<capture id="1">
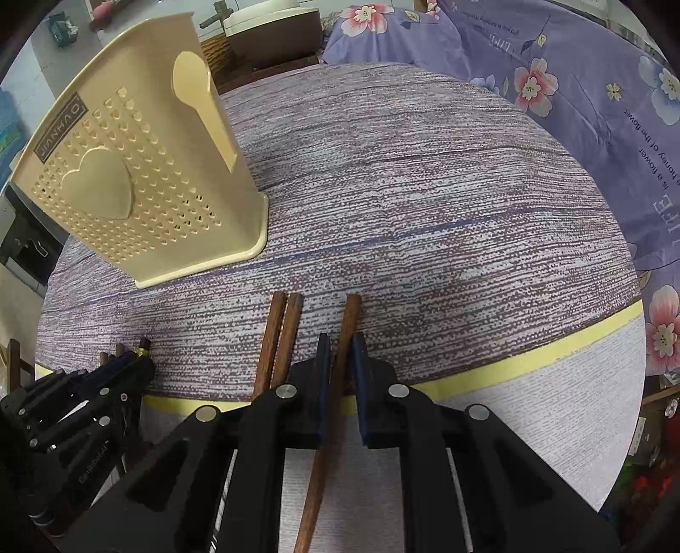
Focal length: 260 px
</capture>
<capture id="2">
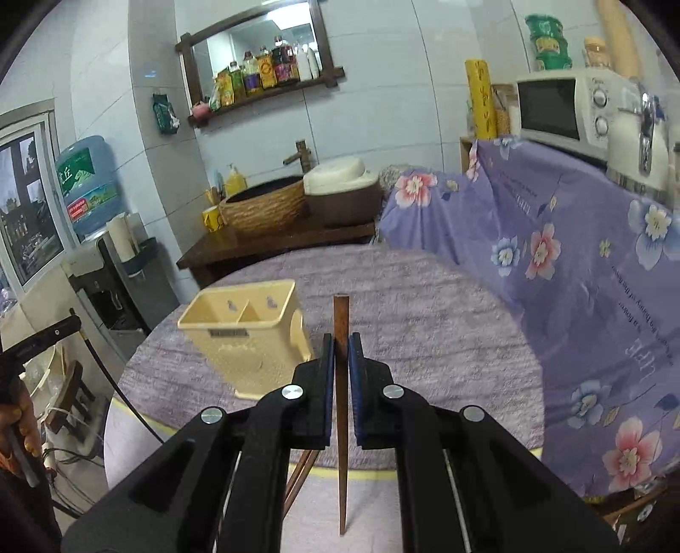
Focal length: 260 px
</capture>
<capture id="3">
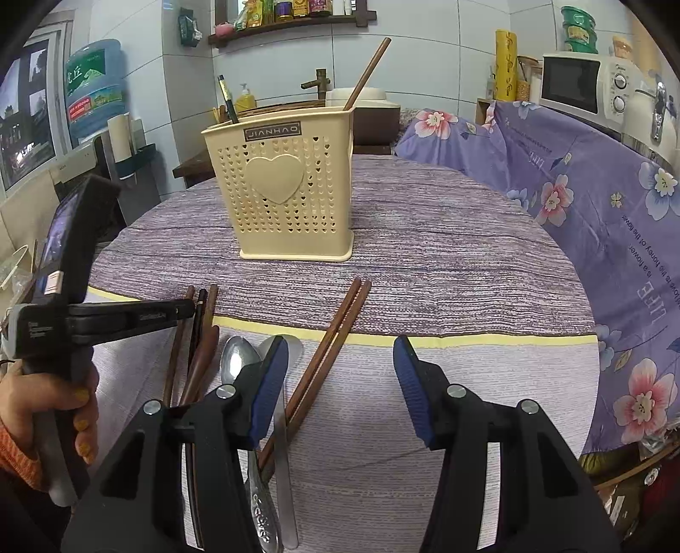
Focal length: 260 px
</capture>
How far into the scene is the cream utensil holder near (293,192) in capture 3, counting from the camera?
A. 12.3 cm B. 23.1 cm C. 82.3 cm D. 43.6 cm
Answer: B. 23.1 cm
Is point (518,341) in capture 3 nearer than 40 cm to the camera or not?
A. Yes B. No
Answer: A. Yes
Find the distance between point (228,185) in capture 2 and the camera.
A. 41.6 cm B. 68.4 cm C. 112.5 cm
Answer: C. 112.5 cm
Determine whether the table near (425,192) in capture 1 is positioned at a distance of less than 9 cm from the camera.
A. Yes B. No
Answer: B. No
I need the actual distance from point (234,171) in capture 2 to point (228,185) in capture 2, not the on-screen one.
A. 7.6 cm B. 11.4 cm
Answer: A. 7.6 cm
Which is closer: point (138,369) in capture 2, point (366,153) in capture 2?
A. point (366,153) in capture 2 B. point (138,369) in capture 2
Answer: B. point (138,369) in capture 2
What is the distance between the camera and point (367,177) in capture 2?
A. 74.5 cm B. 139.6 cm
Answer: A. 74.5 cm
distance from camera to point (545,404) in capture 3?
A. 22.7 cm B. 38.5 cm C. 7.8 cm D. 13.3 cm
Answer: D. 13.3 cm
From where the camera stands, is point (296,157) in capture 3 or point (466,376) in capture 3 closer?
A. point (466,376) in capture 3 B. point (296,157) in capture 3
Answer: A. point (466,376) in capture 3
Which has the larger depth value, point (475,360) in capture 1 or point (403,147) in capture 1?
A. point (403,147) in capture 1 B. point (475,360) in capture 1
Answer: A. point (403,147) in capture 1
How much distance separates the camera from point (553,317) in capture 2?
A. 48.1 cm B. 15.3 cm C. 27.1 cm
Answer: A. 48.1 cm
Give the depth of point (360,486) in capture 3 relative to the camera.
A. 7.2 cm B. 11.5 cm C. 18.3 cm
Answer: B. 11.5 cm
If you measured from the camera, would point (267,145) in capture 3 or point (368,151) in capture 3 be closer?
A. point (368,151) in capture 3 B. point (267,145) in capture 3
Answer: B. point (267,145) in capture 3
